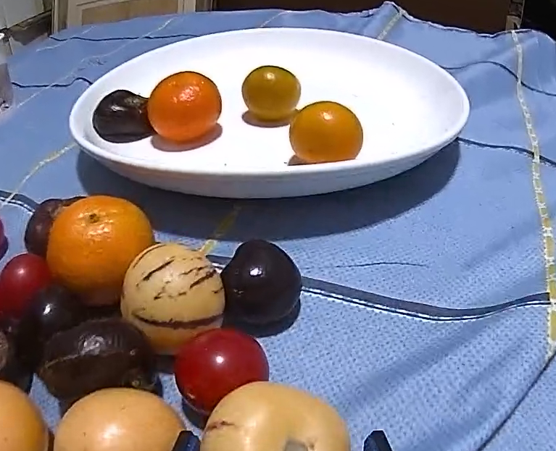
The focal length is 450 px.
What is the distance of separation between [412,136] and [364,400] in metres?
0.181

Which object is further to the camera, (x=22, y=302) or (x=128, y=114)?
(x=128, y=114)

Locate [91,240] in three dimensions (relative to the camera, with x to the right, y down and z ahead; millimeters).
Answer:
(-71, 3, 161)

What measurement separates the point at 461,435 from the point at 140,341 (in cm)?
10.5

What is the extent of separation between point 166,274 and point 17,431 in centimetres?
7.1

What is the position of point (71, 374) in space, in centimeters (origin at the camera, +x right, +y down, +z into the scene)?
(-6.4, 4.3, 12.1)

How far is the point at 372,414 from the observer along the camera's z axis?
0.434 ft

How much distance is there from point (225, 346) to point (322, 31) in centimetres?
32.4

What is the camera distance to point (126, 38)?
21.87 inches

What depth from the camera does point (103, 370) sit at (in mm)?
122

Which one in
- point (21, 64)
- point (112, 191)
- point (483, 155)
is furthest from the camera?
point (21, 64)

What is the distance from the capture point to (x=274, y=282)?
16.0cm

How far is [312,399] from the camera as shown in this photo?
113 mm

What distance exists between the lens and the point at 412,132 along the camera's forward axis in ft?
0.893

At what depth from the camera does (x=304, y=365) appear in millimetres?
156

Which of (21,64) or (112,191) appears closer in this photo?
(112,191)

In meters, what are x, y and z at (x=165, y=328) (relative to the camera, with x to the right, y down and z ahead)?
(-0.038, 0.033, 0.143)

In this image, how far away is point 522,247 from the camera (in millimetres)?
191

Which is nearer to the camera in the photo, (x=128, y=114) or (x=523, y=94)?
(x=128, y=114)

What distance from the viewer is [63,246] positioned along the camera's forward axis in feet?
0.532

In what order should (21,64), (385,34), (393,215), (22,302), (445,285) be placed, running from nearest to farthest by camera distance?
1. (22,302)
2. (445,285)
3. (393,215)
4. (385,34)
5. (21,64)

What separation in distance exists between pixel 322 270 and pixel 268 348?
4.7 cm

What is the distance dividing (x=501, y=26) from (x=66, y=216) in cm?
124.6
